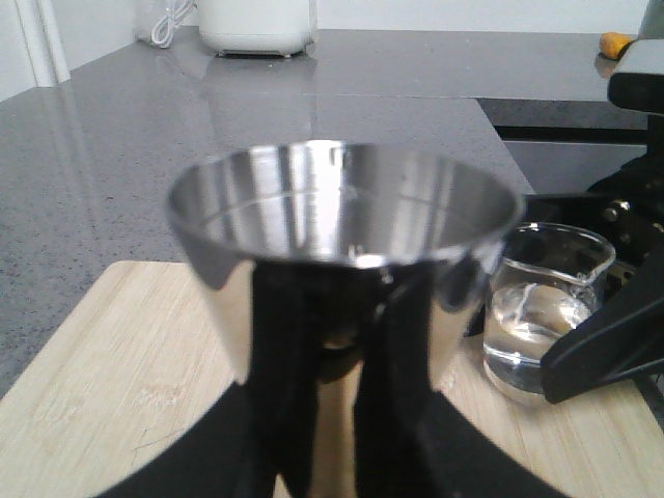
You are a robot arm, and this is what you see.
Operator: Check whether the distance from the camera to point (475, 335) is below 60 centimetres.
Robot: Yes
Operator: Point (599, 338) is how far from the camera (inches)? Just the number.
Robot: 7.6
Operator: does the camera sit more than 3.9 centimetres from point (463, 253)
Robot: Yes
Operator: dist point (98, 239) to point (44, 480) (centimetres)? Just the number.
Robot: 21.4
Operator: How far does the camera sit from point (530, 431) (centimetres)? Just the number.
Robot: 20.9
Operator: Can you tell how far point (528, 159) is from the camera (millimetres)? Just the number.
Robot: 777
